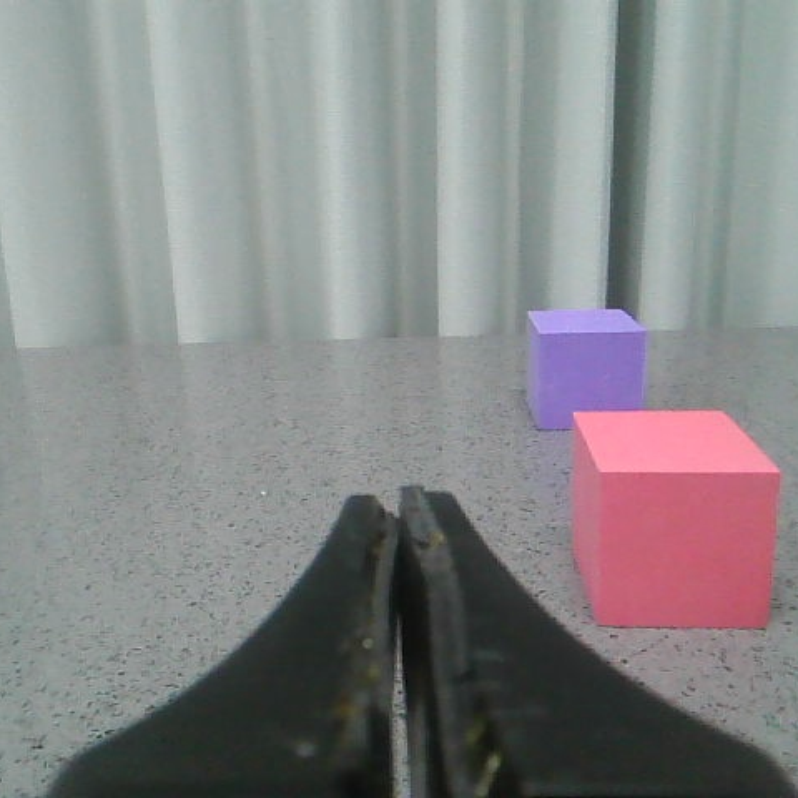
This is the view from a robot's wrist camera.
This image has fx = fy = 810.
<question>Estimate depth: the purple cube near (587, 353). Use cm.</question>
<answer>47.2 cm, roughly.</answer>
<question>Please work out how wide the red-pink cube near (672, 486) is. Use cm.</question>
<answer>7.6 cm</answer>
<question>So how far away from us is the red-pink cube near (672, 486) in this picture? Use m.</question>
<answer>It's about 0.277 m away.</answer>
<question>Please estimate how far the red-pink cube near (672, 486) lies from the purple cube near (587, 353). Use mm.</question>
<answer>They're about 201 mm apart.</answer>
